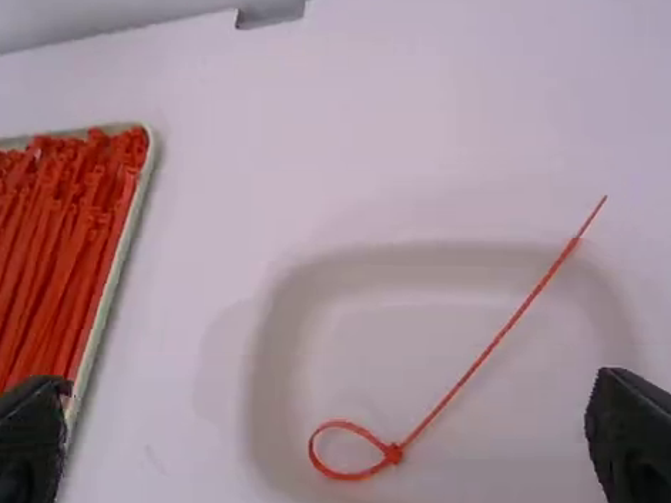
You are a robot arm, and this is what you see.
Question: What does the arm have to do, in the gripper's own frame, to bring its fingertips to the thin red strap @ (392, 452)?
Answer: 3.1 centimeters right; 16.1 centimeters down; 12.3 centimeters forward.

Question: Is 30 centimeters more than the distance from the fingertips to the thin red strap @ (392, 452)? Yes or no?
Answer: Yes.

